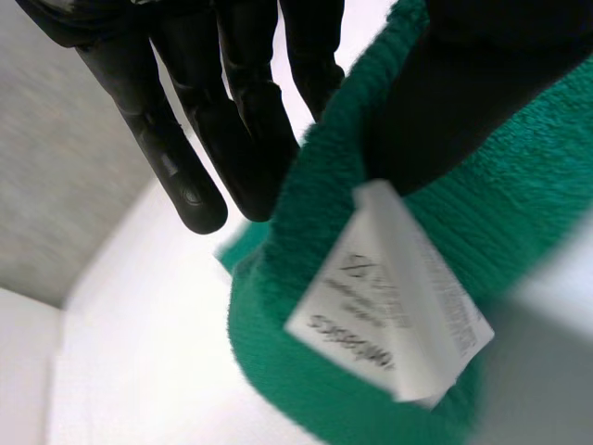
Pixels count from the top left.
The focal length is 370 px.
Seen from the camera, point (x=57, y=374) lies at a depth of 49.1 cm.
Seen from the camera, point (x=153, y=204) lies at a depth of 60.3 cm.
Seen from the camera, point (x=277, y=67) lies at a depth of 53.0 cm.
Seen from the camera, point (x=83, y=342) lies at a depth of 49.4 cm.
